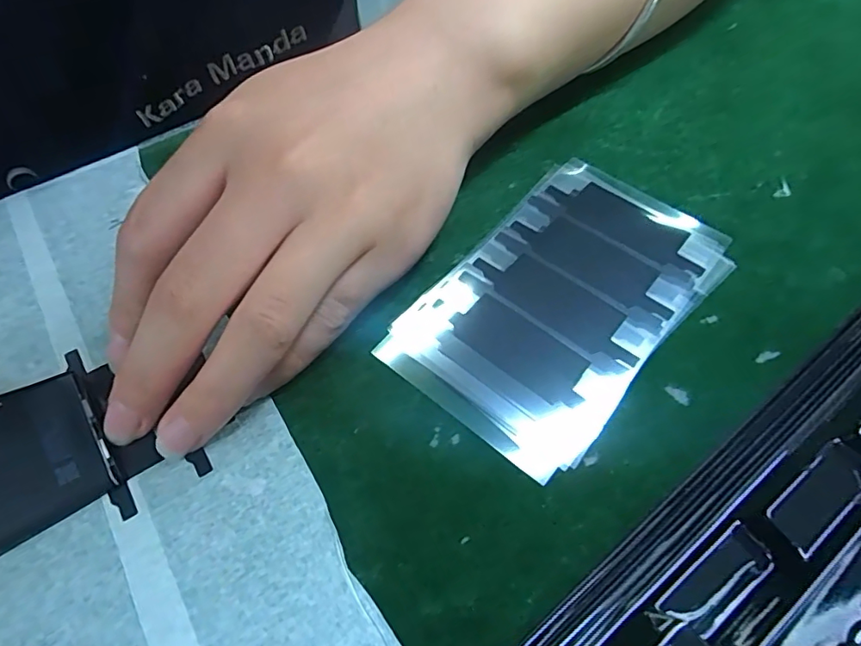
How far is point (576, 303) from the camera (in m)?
0.158
